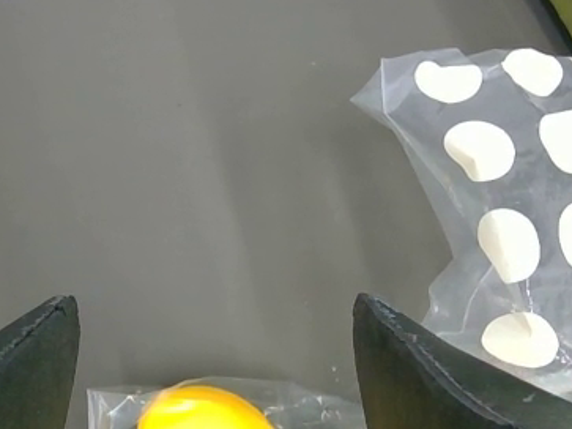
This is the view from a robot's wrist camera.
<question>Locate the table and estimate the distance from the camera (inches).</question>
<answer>(218, 309), 15.2 inches</answer>
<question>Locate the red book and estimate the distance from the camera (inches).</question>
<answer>no red book in this image</answer>
